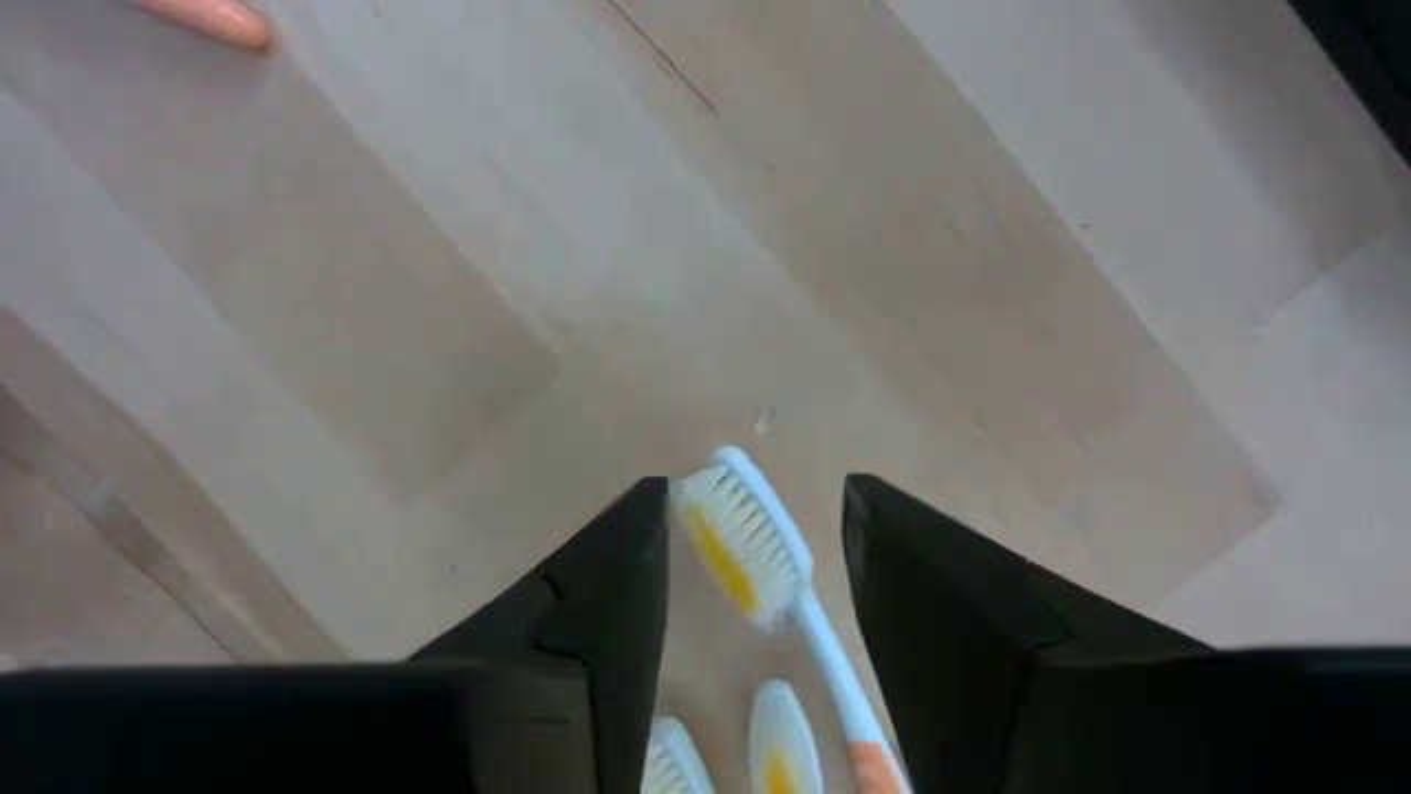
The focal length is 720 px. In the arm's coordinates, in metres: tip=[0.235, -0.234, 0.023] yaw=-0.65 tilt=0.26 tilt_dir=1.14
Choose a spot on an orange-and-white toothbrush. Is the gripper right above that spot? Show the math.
Orange-and-white toothbrush: pixel (759, 578)
Spot straight below the gripper: (765, 467)
Error right in the image ≈ -0.001 m
Error up in the image ≈ -0.020 m
Image right, in the arm's axes = (cos(yaw), sin(yaw)) = (cos(-0.65), sin(-0.65)) = (0.796, -0.605)
Image up, in the arm's axes = (-sin(yaw), cos(yaw)) = (0.605, 0.796)
Move = error right × image right + error up × image up = -0.001 × (0.796, -0.605) + (-0.020) × (0.605, 0.796) = (-0.013, -0.015) m
New position = tip + move = (0.235, -0.234) + (-0.013, -0.015) = (0.222, -0.249) m
Distance to move = √((-0.013)² + (-0.015)²) = 0.01985 m
Lined up (within 0.02 m)? 0.01985 < 0.02, so yes
